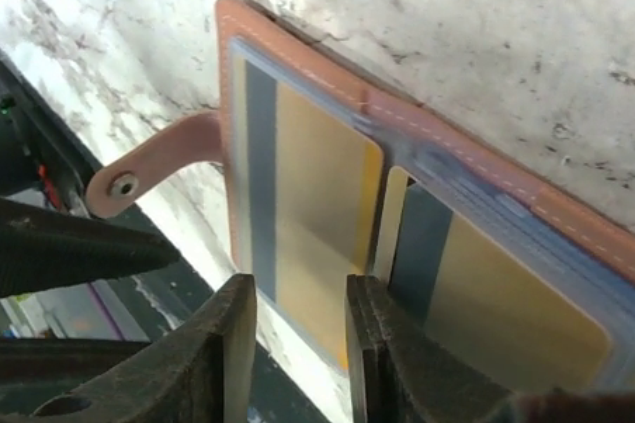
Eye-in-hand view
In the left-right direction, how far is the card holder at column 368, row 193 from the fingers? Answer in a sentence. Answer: Lining my fingers up with the card holder takes a sideways move of 1.6 cm right.
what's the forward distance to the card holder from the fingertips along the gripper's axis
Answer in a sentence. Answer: Counting only the direction the gripper points, the card holder is ahead of the jaw tips by 0.9 cm.
